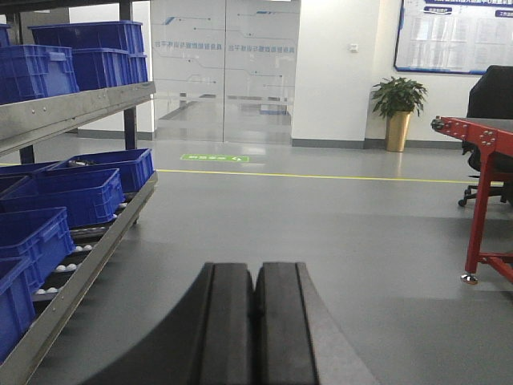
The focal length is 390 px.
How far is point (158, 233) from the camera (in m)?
2.360
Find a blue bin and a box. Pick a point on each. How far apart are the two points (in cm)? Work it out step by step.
Blue bin: at (17, 308), depth ≈ 93.5 cm
Box: at (123, 34), depth ≈ 186.2 cm
Offset in the image plane ≈ 98.0 cm
Depth offset = 186.2 - 93.5 = 92.7 cm
Distance = √(offset in the image plane² + depth offset²) = √(98.0² + 92.7²) = 134.9 cm
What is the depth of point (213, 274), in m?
0.104
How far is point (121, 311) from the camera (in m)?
1.617
